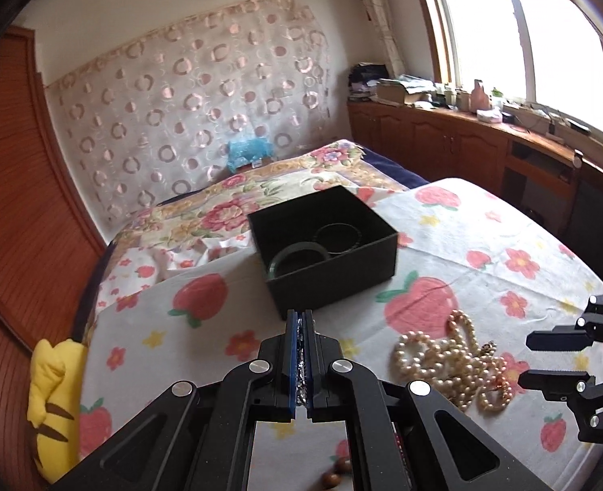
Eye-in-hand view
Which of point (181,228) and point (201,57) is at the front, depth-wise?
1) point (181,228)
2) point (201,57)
1
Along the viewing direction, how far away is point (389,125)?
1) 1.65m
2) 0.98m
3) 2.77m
1
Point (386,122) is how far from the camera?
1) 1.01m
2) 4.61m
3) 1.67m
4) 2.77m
3
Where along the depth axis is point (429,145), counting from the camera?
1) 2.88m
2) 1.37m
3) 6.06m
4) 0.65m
2
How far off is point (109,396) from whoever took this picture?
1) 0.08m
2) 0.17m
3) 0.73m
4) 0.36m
2
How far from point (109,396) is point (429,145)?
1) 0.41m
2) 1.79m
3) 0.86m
2
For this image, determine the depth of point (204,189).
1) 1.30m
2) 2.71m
1
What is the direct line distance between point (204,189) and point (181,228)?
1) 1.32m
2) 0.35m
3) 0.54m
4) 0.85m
2
